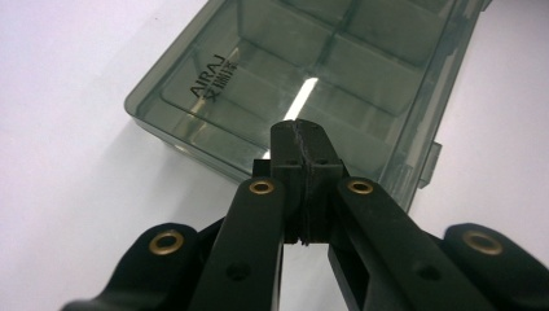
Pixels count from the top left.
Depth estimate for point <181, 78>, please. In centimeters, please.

approximately 16.9 centimeters

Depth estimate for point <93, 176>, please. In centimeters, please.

approximately 16.8 centimeters

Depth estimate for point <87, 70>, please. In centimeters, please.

approximately 19.0 centimeters

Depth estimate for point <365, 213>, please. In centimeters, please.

approximately 6.8 centimeters

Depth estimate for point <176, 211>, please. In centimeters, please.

approximately 16.5 centimeters

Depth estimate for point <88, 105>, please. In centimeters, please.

approximately 18.2 centimeters

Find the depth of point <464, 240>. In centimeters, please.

approximately 6.2 centimeters

